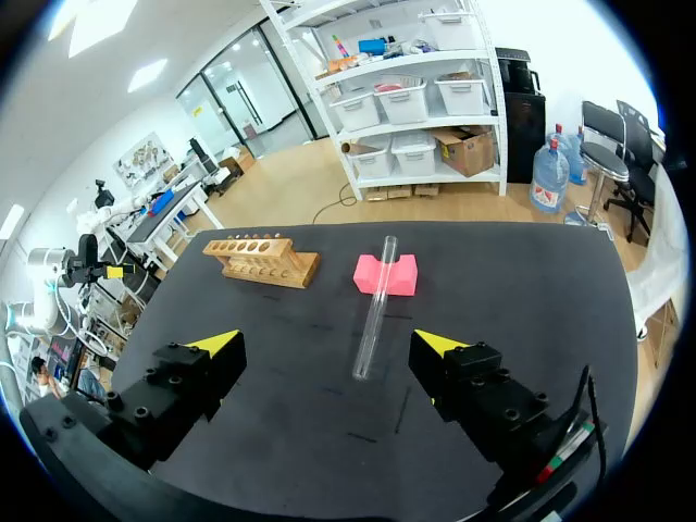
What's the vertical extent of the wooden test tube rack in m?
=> 0.086
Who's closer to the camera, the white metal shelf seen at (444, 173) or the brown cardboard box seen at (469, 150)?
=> brown cardboard box
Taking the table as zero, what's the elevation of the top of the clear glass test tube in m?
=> 0.040
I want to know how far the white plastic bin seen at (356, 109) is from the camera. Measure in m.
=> 1.227
